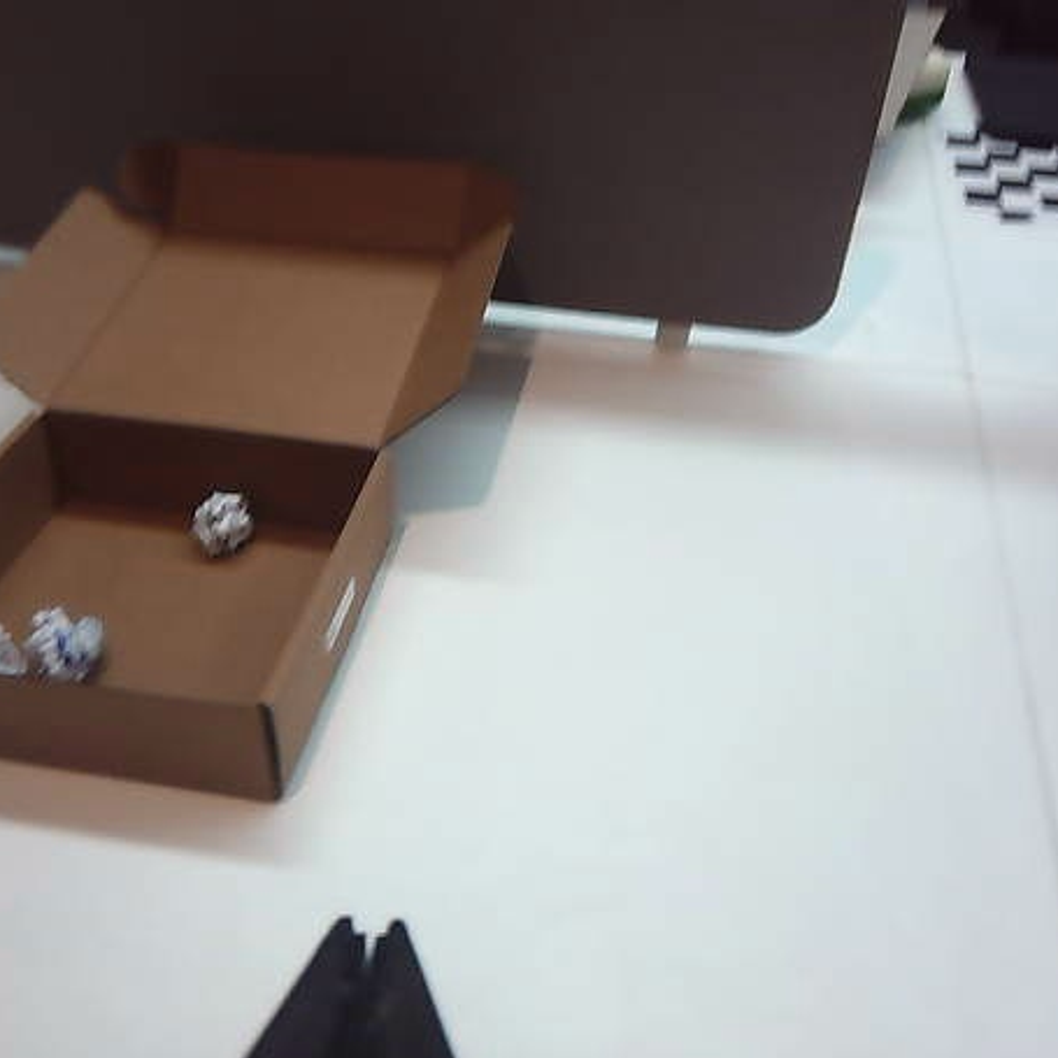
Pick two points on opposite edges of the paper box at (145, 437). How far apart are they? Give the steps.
Real size ≈ 23.6 cm
Endpoints: (9, 378), (387, 542)
Apparent size = √((387 − 9)² + (542 − 378)²) = 412 px
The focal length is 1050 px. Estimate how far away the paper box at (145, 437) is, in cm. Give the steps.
Depth = focal length × real size ÷ apparent size = 1050 × 23.6 ÷ 412 = 60.1 cm
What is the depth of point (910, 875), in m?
0.44
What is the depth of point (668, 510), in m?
0.62
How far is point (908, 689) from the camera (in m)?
0.52
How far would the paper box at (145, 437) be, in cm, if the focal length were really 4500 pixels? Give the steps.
Depth = focal length × real size ÷ apparent size = 4500 × 23.6 ÷ 412 = 257.8 cm
